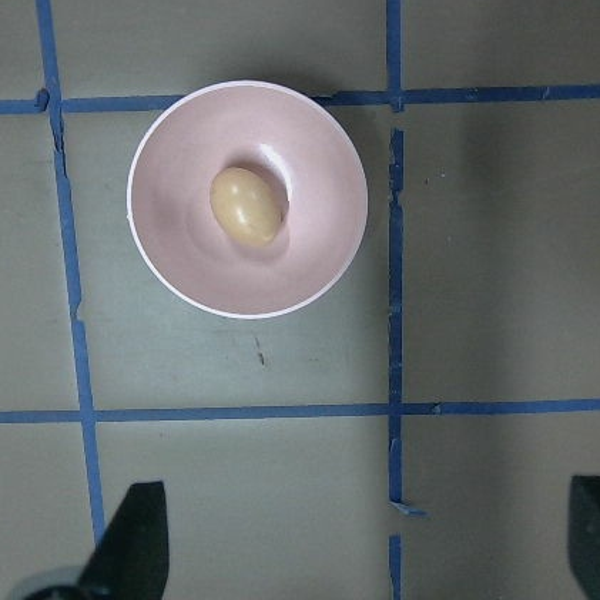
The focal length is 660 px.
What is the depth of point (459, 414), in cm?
51.5
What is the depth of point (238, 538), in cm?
54.1
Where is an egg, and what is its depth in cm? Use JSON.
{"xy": [245, 208], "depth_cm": 44.0}
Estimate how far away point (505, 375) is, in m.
0.51
